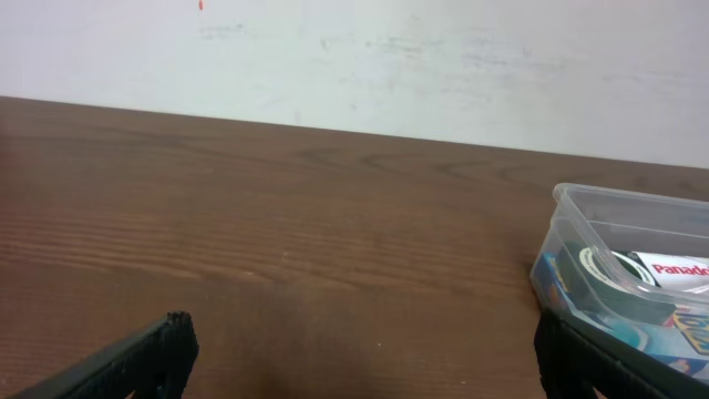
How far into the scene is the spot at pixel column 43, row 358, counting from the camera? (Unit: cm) 23.6 centimeters.
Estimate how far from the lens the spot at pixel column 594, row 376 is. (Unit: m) 0.072 meters.
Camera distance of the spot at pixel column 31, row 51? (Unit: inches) 20.9 inches.
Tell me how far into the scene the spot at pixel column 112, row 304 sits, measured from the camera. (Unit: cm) 27.7 centimeters.
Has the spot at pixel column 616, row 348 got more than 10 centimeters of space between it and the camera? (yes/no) No.
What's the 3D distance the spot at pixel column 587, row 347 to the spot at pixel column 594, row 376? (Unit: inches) 0.2 inches.
